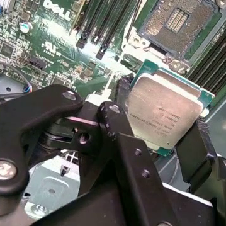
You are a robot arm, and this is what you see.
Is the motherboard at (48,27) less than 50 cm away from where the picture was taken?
Yes
